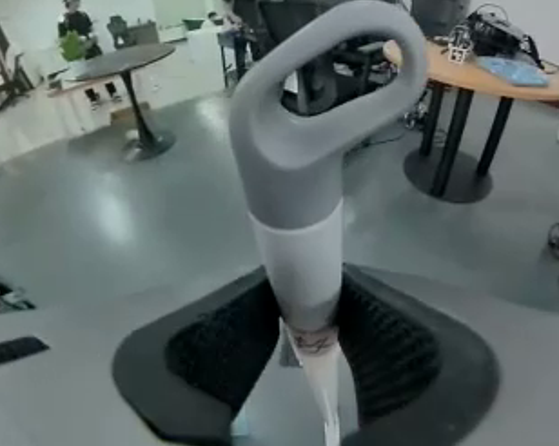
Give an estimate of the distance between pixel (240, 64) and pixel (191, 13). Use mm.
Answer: About 4134 mm, straight-line.
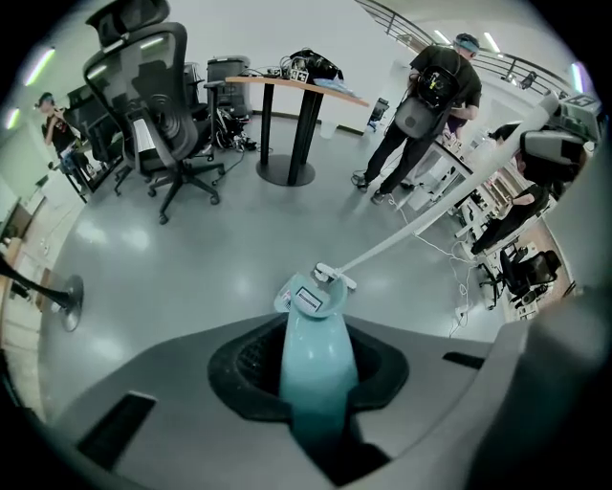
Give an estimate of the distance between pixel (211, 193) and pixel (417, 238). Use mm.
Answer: About 1812 mm, straight-line.
